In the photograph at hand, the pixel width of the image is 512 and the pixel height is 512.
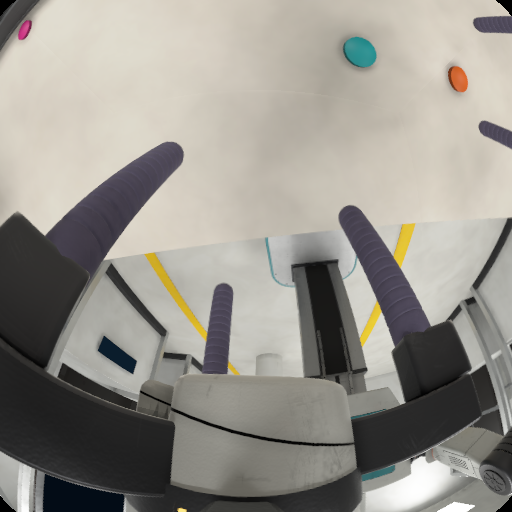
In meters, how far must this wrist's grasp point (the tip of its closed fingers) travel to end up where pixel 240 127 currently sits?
0.127

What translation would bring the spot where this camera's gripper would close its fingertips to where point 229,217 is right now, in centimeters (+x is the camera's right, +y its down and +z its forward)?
(-3.0, -2.9, 13.1)

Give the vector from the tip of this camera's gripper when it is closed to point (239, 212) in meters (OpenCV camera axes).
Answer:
(-0.017, -0.034, 0.126)

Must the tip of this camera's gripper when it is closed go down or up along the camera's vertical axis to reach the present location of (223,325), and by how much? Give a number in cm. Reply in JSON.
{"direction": "down", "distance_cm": 7.1}

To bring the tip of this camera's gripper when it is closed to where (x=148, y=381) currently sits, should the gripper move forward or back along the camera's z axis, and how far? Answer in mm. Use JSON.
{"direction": "back", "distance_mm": 91}

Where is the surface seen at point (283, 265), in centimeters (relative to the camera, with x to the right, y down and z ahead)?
(14.9, 5.1, 113.8)

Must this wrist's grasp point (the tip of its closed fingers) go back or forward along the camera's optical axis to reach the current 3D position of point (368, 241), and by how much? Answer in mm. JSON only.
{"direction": "back", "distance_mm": 43}

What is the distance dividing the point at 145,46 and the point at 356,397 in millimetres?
778

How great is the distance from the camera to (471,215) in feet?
0.759

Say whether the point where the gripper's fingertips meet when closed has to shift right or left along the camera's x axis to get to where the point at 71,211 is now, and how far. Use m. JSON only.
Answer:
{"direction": "left", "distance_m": 0.042}

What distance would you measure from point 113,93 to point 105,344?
72.58 inches

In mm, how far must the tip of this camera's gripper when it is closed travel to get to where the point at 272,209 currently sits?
129

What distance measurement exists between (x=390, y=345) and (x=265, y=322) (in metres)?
2.116

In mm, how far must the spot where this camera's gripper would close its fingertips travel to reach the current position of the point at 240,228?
144

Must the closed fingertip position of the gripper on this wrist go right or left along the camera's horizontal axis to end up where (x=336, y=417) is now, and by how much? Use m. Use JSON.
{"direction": "right", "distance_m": 0.023}

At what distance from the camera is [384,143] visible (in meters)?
0.190

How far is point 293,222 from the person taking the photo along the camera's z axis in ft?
0.892

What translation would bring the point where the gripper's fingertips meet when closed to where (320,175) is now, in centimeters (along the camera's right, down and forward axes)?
(8.0, -7.2, 8.7)

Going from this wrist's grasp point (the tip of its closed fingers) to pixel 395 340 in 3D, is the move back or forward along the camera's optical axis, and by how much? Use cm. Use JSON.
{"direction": "back", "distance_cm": 7.5}

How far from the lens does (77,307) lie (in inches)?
43.97
